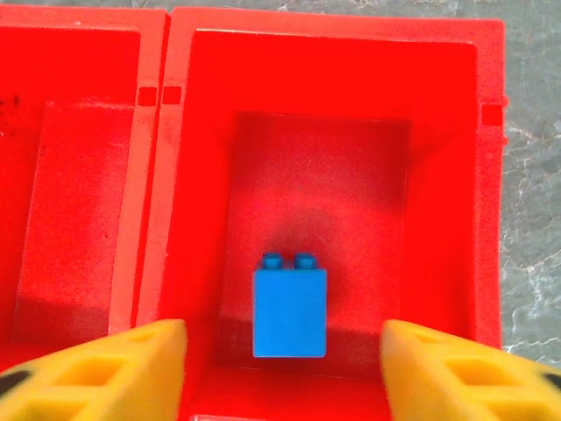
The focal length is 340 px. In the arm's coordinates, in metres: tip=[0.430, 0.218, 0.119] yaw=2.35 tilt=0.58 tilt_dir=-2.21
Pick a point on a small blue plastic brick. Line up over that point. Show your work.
Small blue plastic brick: pixel (290, 314)
Going straight down, the gripper lands at: (297, 304)
Gap right in the image: about -0.004 m
Gap up in the image: about -0.004 m
Image right, in the arm's axes = (cos(yaw), sin(yaw)) = (cos(2.35), sin(2.35)) = (-0.703, 0.711)
Image up, in the arm's axes = (-sin(yaw), cos(yaw)) = (-0.711, -0.703)
Move = gap right * image right + gap up * image up = -0.004 * (-0.703, 0.711) + (-0.004) * (-0.711, -0.703) = (0.006, 0.000) m
New position = tip + move = (0.430, 0.218) + (0.006, 0.000) = (0.436, 0.218) m
Length of the move = sqrt(0.006^2 + 0.000^2) = 0.006 m
Lined up before moving (within 0.02 m)? 0.006 < 0.02, so yes
